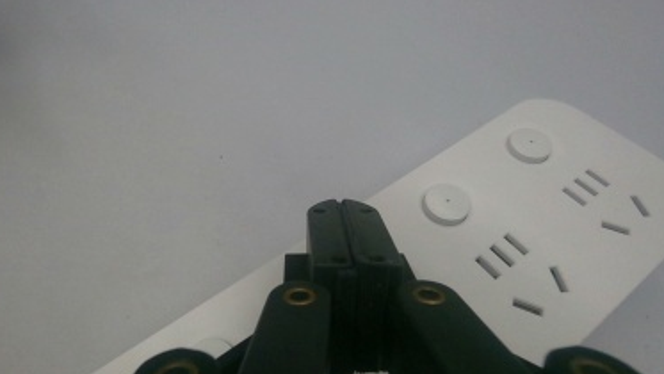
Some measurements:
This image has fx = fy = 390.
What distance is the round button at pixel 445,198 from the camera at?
12.1 cm
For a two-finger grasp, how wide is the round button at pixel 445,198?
1.4 cm
